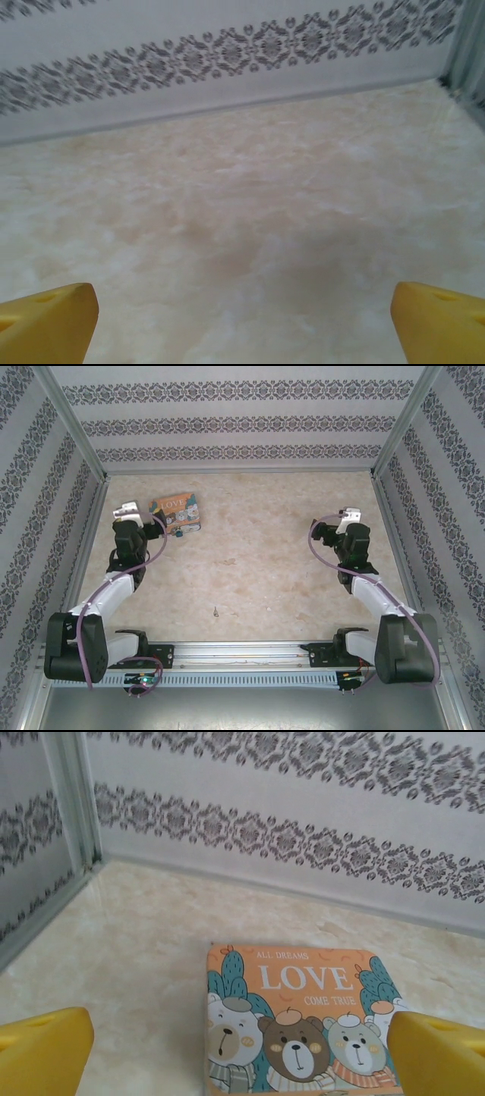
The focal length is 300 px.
> Alignment to the tin box near x=295, y=1027, two components please: lateral and vertical.
0.043 m right and 0.105 m down, then it's aligned.
> With 0.2 m more along my pointing direction, would I still be short of the tin box near x=295, y=1027? Answer yes or no.
no
